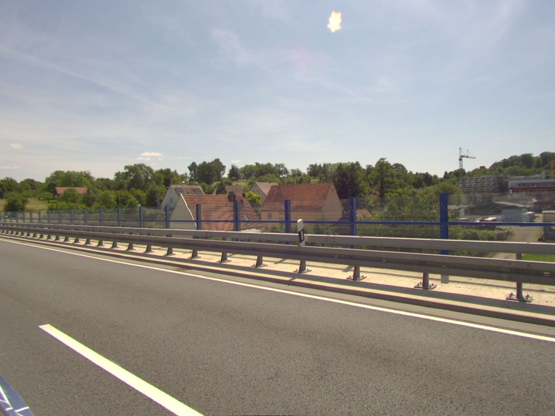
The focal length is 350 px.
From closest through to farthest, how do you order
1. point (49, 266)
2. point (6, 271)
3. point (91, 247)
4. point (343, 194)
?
point (6, 271) → point (49, 266) → point (91, 247) → point (343, 194)

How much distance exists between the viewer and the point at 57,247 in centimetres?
1568

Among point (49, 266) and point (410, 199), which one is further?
point (410, 199)

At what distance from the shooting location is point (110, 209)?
73.0 metres

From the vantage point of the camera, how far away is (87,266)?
1021 cm

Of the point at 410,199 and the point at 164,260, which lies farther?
the point at 410,199

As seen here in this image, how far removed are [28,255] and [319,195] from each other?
58188 mm

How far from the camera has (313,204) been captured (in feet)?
220

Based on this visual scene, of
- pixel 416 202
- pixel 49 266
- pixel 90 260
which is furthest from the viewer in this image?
pixel 416 202

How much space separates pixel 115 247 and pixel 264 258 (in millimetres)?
7477

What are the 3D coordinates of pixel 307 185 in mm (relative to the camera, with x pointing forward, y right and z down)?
(71615, 6312, -4548)

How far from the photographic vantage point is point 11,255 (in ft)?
43.1

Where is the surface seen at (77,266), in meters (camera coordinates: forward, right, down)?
(9.97, -5.83, 1.67)

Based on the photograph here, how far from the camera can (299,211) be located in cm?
6818

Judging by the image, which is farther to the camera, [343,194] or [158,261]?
[343,194]

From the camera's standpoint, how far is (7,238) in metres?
22.2

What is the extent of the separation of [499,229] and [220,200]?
55.7 metres

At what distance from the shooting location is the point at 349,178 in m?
76.2

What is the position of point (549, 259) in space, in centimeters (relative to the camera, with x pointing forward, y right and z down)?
(479, 369, 68)

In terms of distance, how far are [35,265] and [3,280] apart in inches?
95.2

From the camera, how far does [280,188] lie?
249ft

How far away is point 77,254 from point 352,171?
70692mm

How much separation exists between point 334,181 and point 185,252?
7090 cm
